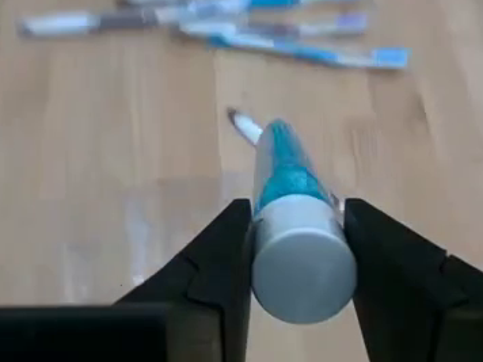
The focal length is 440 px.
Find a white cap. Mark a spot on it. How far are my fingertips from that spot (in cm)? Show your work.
Where the fingertips would meet: at (296, 215), depth ≈ 10.9 cm
White cap: at (304, 259), depth ≈ 8.6 cm
Forward = object depth - fingertip depth = 8.6 - 10.9 = -2.3 cm
Right of the fingertips ≈ -0.1 cm
Down from the fingertips ≈ 0.5 cm
Straight-line distance = sqrt(forward^2 + right^2 + down^2) = sqrt((-2.3)^2 + (-0.1)^2 + 0.5^2) = 2.4 cm
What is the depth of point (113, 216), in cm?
32.8
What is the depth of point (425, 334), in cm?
6.2
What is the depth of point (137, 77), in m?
0.374
